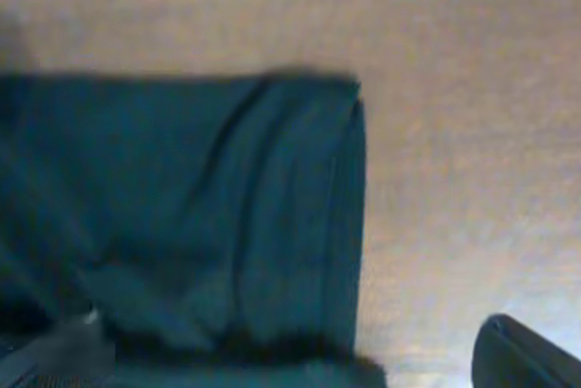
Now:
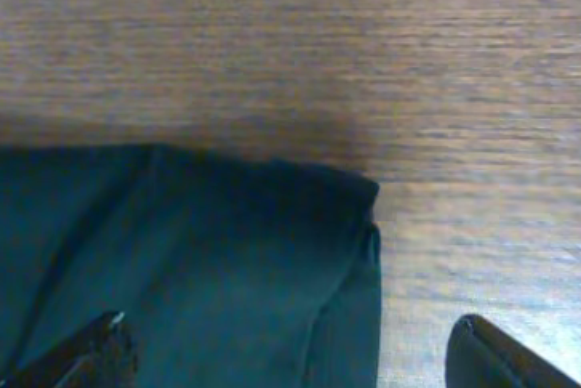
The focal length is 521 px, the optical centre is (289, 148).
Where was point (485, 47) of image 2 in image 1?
[381, 22]
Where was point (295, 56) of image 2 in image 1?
[306, 33]
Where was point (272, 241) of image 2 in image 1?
[303, 105]
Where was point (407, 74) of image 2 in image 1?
[352, 36]
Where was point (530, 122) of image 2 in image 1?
[401, 49]
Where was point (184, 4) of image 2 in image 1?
[259, 17]
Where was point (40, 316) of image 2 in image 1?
[199, 156]
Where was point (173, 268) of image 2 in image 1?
[261, 123]
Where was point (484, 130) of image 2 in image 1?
[383, 54]
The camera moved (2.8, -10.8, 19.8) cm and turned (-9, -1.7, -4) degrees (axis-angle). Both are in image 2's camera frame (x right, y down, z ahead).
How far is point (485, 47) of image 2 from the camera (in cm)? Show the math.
In image 1: (381, 22)
Lens distortion: small
Without the rotation = (381, 22) rotated by (9, 1.7, 4) degrees = (414, -62)
Shift in y = -62 - 47 = -109 px
Pixels from centre = -62 - 148 = -210 px
Depth = (focal length · move down - pixels from centre · move ahead) / shift = (521 · (-10.8) - (-210) · 19.8) / (-109) = (-5626.8 - (-4158)) / (-109) = -1468.8 / (-109) = 13.5 cm
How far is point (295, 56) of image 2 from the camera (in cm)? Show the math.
In image 1: (306, 33)
Lens distortion: small
Without the rotation = (306, 33) rotated by (9, 1.7, 4) degrees = (334, -55)
Shift in y = -55 - 56 = -111 px
Pixels from centre = -55 - 148 = -203 px
Depth = (focal length · move down - pixels from centre · move ahead) / shift = (521 · (-10.8) - (-203) · 19.8) / (-111) = (-5626.8 - (-4019.4)) / (-111) = -1607.4 / (-111) = 14.5 cm
